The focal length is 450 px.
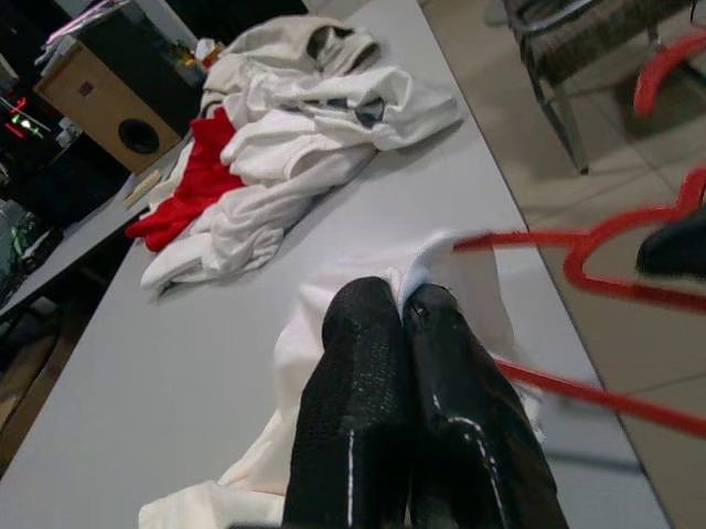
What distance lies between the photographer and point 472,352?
6.9 centimetres

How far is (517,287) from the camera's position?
0.307 metres

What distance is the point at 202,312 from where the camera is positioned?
1.833 feet

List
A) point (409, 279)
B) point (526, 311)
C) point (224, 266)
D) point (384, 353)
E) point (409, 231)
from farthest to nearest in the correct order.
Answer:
point (224, 266)
point (409, 231)
point (526, 311)
point (409, 279)
point (384, 353)

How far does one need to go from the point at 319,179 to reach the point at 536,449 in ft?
1.610

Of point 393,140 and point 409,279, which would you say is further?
point 393,140

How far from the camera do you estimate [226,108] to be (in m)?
0.759

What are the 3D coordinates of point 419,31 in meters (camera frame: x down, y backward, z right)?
(-0.381, -0.724, 0.102)

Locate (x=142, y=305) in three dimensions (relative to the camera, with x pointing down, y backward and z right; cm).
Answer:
(6.2, -69.4, -33.2)

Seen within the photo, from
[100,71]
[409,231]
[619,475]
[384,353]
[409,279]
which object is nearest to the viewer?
[384,353]

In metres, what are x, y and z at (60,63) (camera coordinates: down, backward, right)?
(-0.505, -1.110, -0.739)

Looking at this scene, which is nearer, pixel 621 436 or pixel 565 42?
pixel 621 436

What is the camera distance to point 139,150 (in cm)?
129.3

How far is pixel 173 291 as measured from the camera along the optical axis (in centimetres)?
65.4

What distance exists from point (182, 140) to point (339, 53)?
0.661 metres

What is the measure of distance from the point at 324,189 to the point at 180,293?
0.265 m

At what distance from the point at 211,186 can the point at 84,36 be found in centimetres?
65.5

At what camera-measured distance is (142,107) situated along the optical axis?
3.937 ft

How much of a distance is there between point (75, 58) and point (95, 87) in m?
0.076

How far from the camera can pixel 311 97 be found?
1.853 feet

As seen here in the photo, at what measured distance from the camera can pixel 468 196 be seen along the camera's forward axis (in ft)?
1.304

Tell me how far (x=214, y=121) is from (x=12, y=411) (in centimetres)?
105.1

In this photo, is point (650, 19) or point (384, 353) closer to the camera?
point (384, 353)
